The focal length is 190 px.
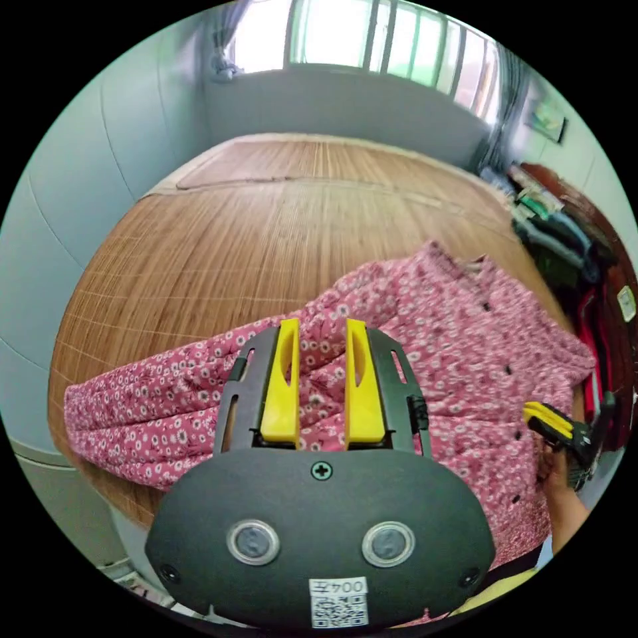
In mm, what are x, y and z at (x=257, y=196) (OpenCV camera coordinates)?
(-176, -359, 432)

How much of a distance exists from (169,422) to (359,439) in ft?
0.765

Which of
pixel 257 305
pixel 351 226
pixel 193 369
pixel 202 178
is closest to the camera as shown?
pixel 193 369

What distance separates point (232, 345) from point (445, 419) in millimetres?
279

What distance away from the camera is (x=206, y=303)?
0.910 ft

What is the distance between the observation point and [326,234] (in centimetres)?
36.3

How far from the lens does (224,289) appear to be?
291 millimetres

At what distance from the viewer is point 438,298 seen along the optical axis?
10.27 inches

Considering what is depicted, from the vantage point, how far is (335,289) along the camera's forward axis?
0.253 meters

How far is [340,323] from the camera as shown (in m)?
0.219

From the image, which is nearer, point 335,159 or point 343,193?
point 343,193

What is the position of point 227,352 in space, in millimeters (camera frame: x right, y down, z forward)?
(-108, 31, 202)

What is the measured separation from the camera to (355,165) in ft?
1.914

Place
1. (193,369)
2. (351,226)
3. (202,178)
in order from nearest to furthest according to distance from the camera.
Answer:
(193,369), (351,226), (202,178)

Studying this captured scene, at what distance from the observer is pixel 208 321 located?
0.263 meters

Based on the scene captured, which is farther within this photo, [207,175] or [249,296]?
[207,175]

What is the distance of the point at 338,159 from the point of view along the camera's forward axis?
61.5cm

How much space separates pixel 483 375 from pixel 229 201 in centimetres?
68.3

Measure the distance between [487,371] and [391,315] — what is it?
182 mm

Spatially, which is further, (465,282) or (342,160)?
(342,160)

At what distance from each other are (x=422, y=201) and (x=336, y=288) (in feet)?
1.731

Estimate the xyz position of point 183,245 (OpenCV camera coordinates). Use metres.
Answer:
(-0.316, -0.184, 0.339)

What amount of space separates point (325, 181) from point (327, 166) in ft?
0.530
